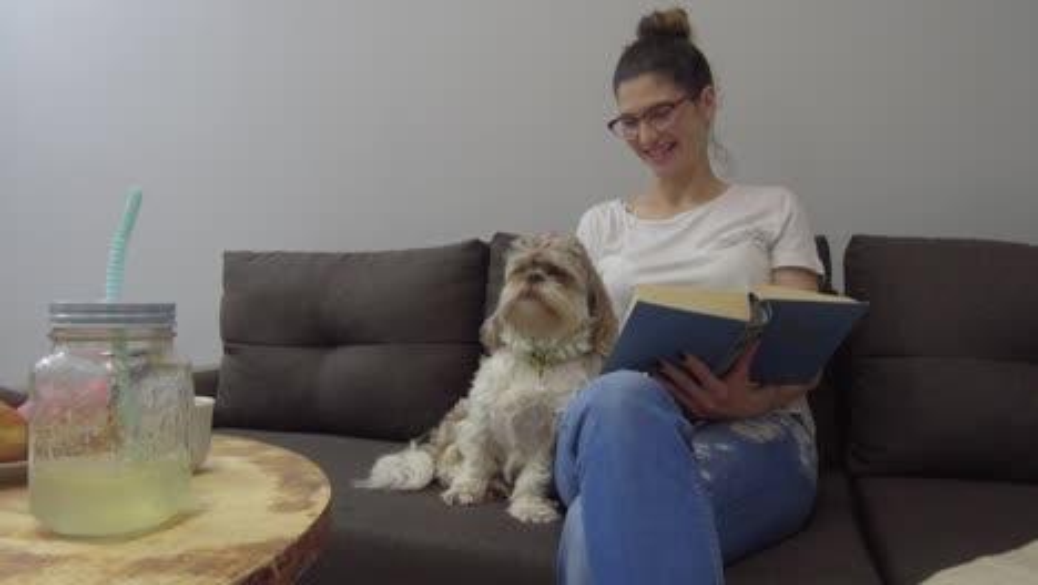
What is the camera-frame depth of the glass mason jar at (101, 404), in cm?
72.3
